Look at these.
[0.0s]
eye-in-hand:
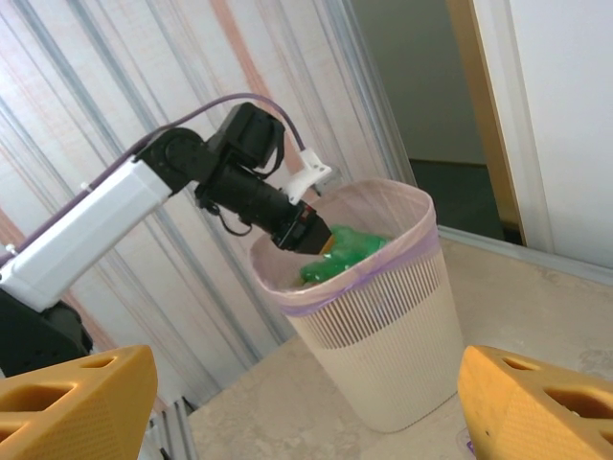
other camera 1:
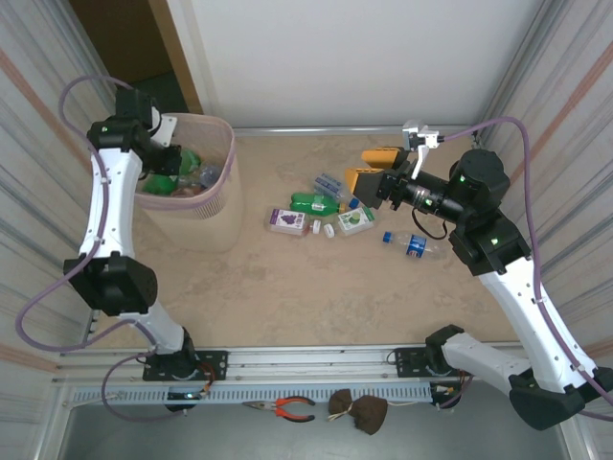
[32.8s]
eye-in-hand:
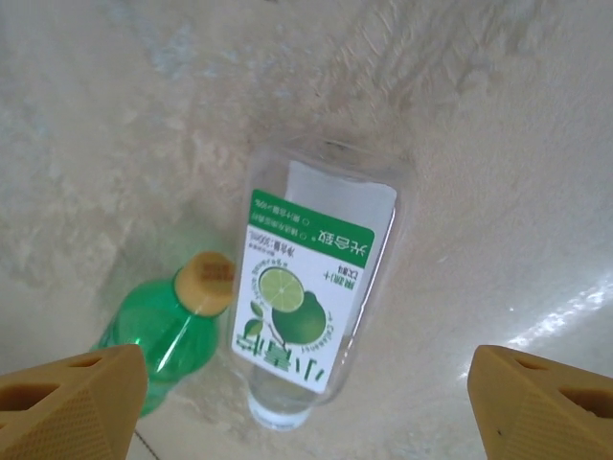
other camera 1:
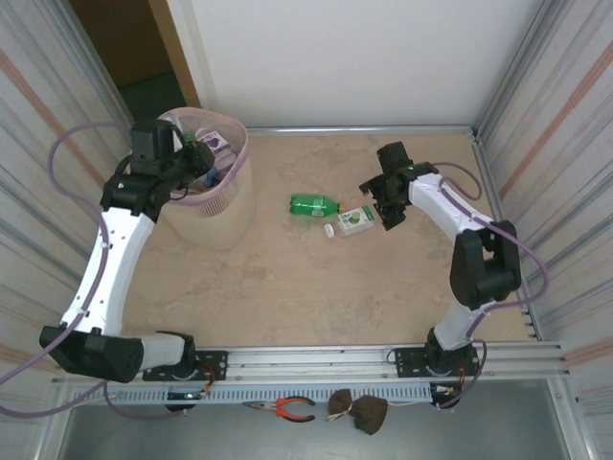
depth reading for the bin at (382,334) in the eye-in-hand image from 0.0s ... 45.5 centimetres
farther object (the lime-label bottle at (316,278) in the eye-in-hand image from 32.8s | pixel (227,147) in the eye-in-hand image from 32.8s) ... pixel (227,147) in the eye-in-hand image from 32.8s
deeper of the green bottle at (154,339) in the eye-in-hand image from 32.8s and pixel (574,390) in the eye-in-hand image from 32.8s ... the green bottle at (154,339) in the eye-in-hand image from 32.8s
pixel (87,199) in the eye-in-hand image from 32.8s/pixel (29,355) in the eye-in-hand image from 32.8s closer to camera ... pixel (87,199) in the eye-in-hand image from 32.8s
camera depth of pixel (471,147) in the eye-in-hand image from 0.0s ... 271.1 centimetres
